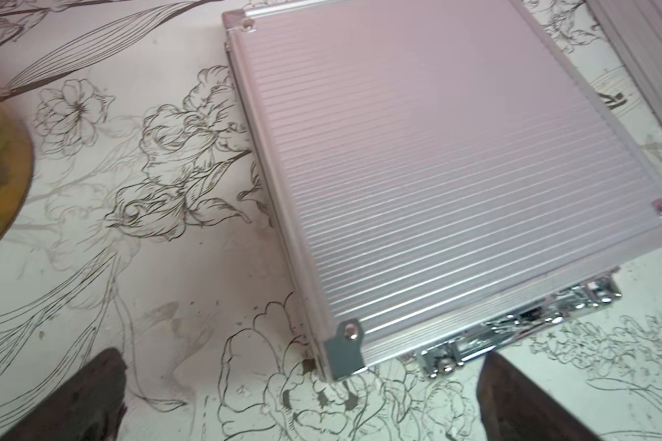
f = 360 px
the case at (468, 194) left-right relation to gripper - Right
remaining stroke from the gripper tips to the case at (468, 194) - 9.6 centimeters
